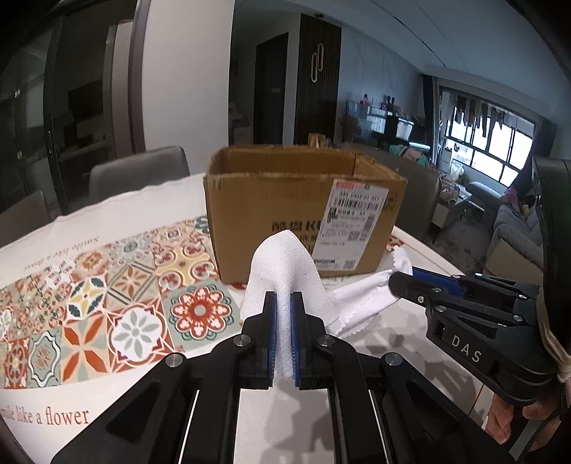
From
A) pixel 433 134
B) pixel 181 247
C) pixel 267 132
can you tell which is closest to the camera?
pixel 181 247

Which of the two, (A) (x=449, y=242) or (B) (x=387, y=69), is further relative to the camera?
(B) (x=387, y=69)

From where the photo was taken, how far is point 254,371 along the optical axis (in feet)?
0.223

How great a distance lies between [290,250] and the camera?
0.489 feet

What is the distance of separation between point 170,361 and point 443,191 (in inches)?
86.91

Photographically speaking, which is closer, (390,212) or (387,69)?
(390,212)

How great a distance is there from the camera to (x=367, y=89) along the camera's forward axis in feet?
8.481

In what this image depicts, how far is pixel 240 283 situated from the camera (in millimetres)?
285

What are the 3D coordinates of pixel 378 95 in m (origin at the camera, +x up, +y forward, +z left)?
(2.402, 2.740, -1.559)

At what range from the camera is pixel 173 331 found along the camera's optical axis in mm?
217

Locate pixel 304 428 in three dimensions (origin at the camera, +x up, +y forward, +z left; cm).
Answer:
(-16.4, 14.2, -1.9)

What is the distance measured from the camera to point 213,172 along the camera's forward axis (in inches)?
9.50

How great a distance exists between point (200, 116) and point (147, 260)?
127.6cm

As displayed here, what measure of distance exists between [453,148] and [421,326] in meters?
5.590

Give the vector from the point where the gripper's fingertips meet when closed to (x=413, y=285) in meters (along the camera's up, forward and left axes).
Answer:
(0.005, 0.003, -0.092)

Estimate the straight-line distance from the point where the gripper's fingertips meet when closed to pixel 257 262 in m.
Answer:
0.033

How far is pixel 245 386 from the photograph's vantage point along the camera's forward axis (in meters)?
0.067

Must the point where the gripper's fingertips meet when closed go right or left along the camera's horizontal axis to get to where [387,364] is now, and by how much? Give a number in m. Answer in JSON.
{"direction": "right", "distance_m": 0.038}

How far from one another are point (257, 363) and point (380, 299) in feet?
0.413

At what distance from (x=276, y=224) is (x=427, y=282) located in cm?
16.0

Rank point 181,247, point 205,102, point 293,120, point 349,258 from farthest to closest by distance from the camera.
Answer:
point 293,120 > point 205,102 > point 181,247 > point 349,258

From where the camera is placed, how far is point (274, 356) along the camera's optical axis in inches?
3.11

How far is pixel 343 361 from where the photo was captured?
0.067 metres

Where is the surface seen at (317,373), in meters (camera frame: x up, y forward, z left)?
(-0.046, 0.067, -0.012)

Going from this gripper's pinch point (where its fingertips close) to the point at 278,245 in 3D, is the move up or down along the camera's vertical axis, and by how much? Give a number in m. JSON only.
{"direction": "up", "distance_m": 0.033}

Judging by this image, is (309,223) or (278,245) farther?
(309,223)

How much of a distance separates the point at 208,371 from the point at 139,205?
0.565m
